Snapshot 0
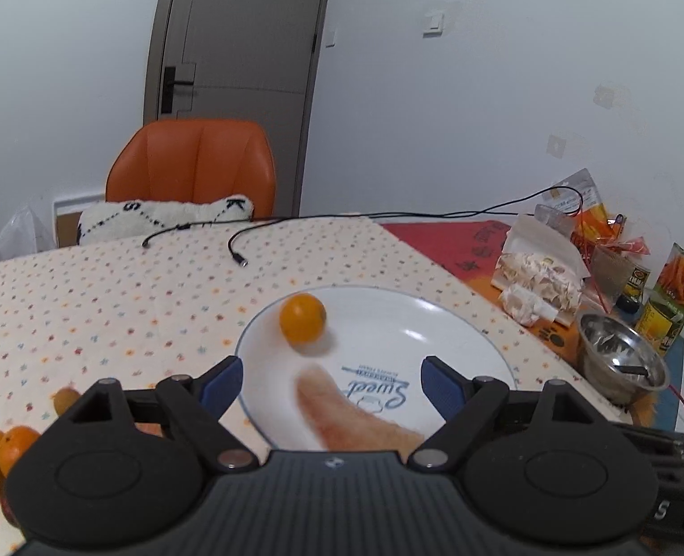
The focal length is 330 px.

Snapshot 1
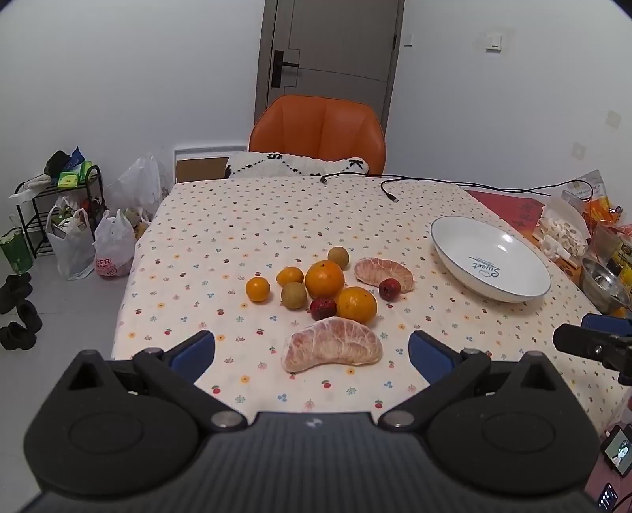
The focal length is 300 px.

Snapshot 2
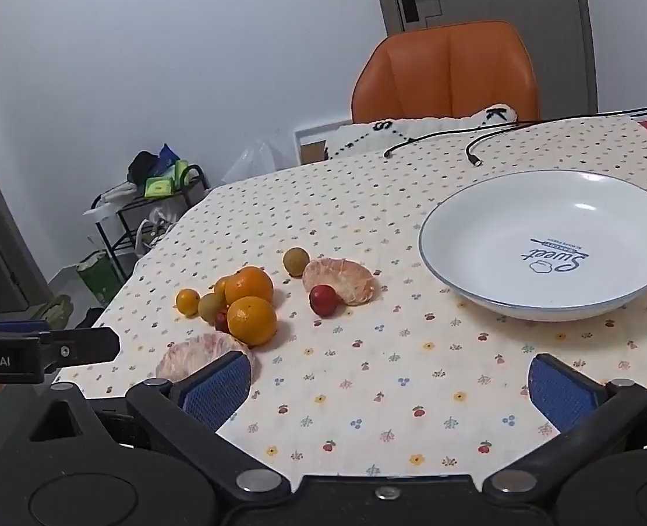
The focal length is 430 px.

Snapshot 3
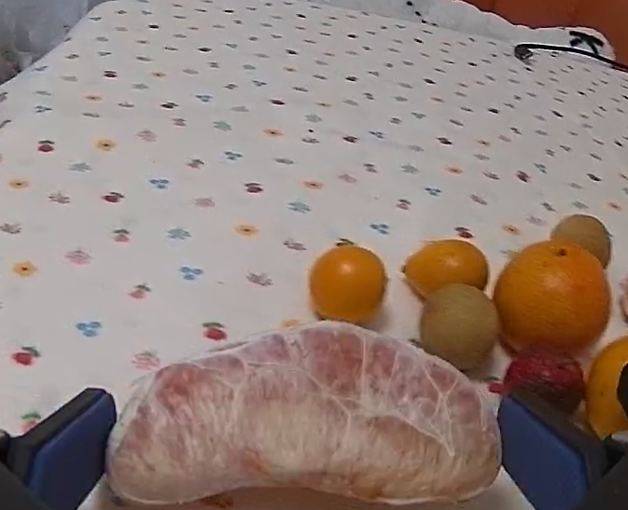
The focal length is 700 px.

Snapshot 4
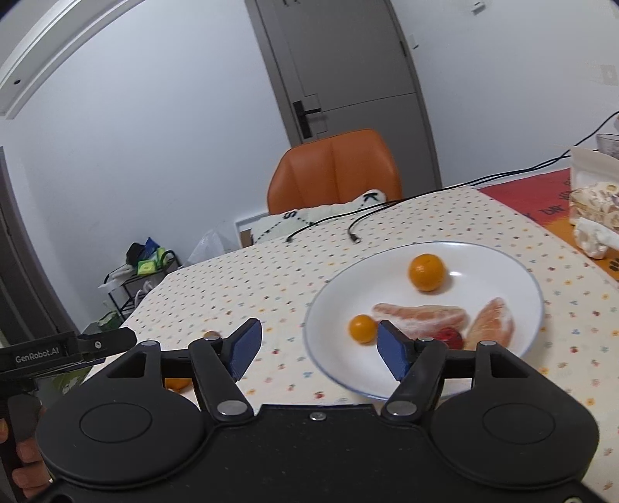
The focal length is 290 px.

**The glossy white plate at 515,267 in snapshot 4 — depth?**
0.221 metres.

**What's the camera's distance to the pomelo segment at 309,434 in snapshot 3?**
0.138 metres.

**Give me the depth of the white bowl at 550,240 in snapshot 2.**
0.330 metres.

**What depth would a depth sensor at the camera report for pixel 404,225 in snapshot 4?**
0.453 metres.

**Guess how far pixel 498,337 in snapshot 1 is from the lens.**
0.282 metres.

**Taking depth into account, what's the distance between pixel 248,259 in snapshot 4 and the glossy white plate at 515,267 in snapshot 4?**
0.445 metres.

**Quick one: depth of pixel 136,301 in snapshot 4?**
1.624 metres.

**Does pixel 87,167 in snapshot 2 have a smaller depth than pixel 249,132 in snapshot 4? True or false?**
False.

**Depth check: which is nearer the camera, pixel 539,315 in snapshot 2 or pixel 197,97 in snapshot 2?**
Pixel 539,315 in snapshot 2.

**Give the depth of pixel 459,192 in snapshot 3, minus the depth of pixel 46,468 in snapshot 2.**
0.253 metres.

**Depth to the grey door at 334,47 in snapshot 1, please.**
1.412 metres.

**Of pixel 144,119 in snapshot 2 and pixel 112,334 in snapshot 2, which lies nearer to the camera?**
Pixel 112,334 in snapshot 2.

